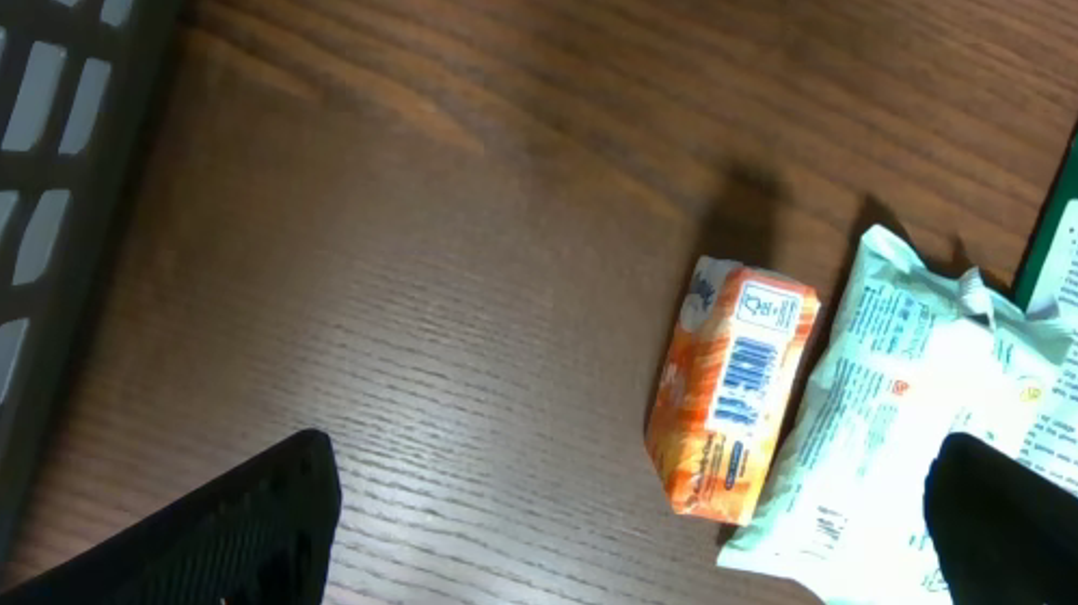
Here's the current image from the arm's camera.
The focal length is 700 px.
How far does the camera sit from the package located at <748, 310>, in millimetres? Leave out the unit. 203
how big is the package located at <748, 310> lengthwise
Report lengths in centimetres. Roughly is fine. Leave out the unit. 7
